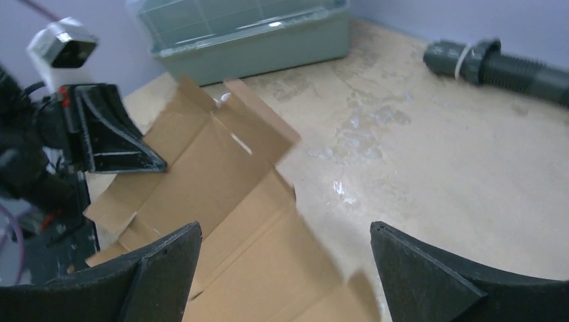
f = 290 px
Straight-line distance, gripper fingertips to the cardboard at (208, 141)? No need to be exact. About 21cm.
